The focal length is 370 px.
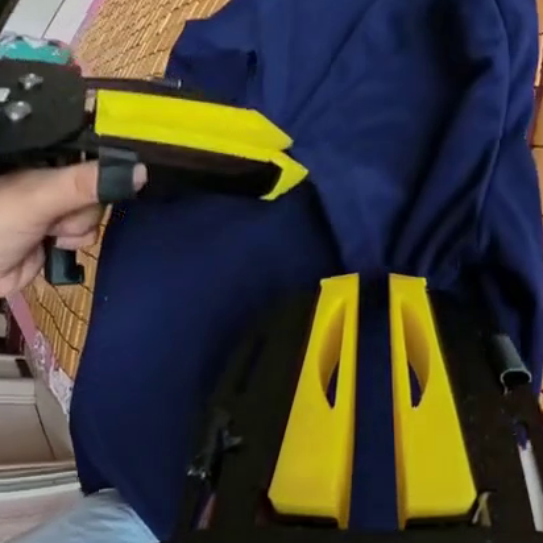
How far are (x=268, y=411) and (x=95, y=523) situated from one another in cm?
42.1

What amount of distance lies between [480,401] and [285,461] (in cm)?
4.2

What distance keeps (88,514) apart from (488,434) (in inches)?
18.42

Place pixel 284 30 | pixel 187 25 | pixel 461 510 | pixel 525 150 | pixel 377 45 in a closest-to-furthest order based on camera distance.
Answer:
pixel 461 510 → pixel 525 150 → pixel 377 45 → pixel 284 30 → pixel 187 25

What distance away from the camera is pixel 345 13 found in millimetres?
244

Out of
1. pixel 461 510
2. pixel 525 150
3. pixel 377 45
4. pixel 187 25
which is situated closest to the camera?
pixel 461 510

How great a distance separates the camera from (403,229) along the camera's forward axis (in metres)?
0.178

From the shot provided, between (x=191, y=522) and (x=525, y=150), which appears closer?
(x=191, y=522)

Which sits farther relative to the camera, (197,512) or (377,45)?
(377,45)

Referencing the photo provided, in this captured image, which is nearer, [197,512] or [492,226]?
[197,512]

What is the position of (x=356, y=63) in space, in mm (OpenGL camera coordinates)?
(51, 142, -225)

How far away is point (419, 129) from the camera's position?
18.7 cm

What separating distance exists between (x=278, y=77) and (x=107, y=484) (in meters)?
0.475

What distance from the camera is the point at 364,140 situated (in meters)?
0.210

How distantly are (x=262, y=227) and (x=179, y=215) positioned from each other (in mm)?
94

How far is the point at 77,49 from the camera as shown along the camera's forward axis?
0.897 m

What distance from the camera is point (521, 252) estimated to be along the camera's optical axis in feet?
0.438

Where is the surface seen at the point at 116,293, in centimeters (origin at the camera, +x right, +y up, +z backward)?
(-15.6, -2.0, -36.3)

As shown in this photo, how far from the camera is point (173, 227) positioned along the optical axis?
30.9cm

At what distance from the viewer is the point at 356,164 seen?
0.687 feet

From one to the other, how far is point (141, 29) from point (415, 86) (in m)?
0.557

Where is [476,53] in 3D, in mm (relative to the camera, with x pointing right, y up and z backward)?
(105, 123, -161)

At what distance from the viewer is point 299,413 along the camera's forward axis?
0.244ft
